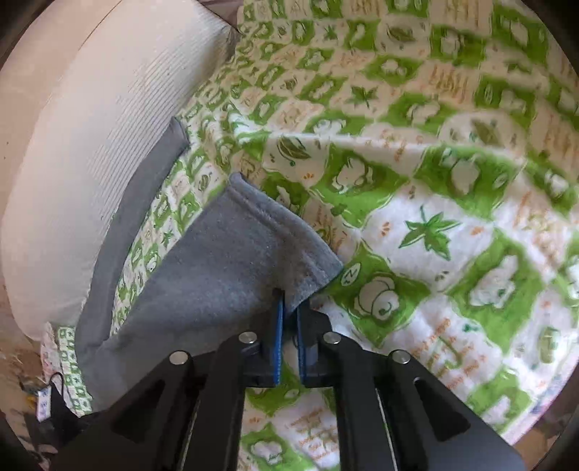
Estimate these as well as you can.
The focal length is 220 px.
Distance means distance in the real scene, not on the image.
what is distance between the point at (235, 82) and the point at (283, 256) 275 mm
In terms of distance from the camera, does the point at (422, 142) exceed the point at (283, 256)? True or false? false
What's the range from the camera to the point at (235, 315)? 133 mm
Let me know the depth of the point at (230, 296). 138 mm
Between the point at (235, 82) and the point at (282, 145), which is nearer the lens? the point at (282, 145)
Estimate the distance between the camera and the point at (202, 268). 159 mm
